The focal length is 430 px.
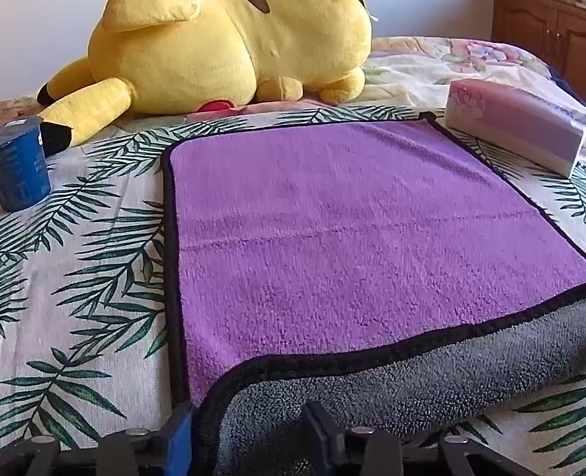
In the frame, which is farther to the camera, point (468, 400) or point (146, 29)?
point (146, 29)

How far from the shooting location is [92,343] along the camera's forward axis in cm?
18.1

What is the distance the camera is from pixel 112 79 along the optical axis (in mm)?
435

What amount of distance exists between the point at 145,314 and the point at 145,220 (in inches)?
3.75

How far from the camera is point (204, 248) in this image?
9.40 inches

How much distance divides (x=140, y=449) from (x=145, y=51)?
457mm

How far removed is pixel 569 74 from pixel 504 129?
1242 mm

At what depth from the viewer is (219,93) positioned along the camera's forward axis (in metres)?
0.487

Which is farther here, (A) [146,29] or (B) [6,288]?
(A) [146,29]

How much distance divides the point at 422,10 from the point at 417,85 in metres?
1.132

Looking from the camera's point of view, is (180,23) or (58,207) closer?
(58,207)

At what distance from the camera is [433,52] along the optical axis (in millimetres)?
802

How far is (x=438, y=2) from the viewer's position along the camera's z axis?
1.450 metres

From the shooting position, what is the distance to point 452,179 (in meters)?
0.322

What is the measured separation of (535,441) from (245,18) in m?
0.517

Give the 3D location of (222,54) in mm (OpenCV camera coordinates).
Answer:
(-78, -221, 471)

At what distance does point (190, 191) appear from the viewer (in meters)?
0.296

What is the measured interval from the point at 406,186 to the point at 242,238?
133mm

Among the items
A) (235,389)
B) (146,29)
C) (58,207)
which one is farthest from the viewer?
(146,29)

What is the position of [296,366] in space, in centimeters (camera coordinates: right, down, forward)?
(0.1, 4.6, 14.8)

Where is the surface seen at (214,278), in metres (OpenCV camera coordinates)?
(-0.041, 0.020, 0.218)

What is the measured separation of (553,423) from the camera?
153 mm

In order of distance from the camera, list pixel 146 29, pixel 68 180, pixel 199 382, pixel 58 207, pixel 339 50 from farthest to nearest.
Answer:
1. pixel 339 50
2. pixel 146 29
3. pixel 68 180
4. pixel 58 207
5. pixel 199 382
